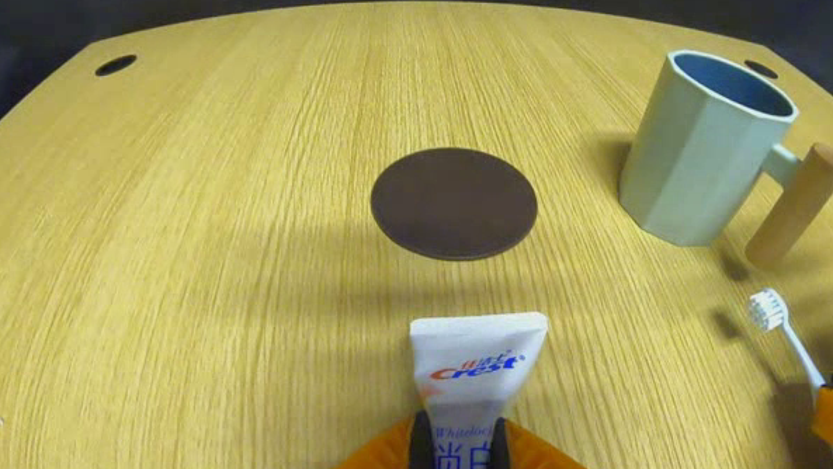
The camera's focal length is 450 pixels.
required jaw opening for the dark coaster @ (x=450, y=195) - 0.10 m.
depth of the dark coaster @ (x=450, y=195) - 0.28 m.
